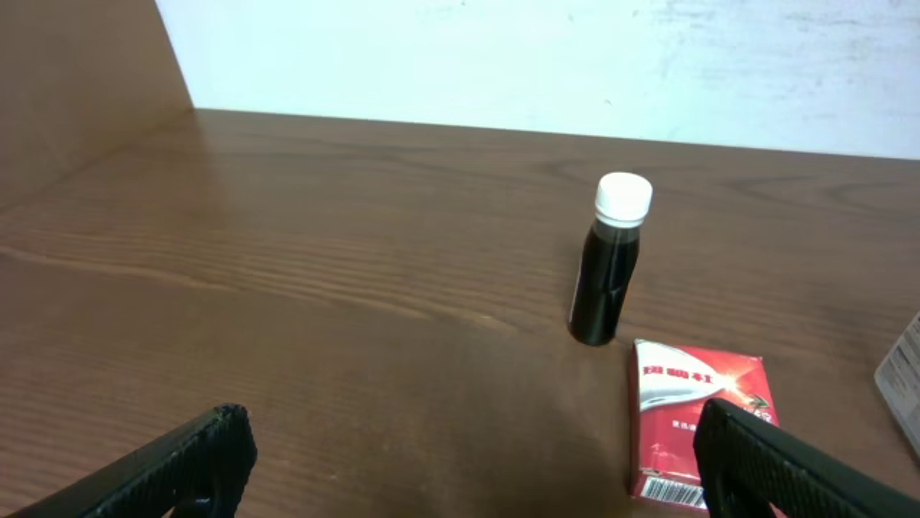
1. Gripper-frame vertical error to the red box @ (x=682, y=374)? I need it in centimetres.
Down: 9.8cm
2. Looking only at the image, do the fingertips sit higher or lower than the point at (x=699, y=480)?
Higher
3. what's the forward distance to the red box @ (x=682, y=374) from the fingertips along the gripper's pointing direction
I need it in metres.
0.133m
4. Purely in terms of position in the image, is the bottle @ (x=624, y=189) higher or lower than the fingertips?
Higher
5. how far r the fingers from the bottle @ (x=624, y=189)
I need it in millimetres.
194mm
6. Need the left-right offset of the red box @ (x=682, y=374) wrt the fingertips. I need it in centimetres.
Right: 12.1cm
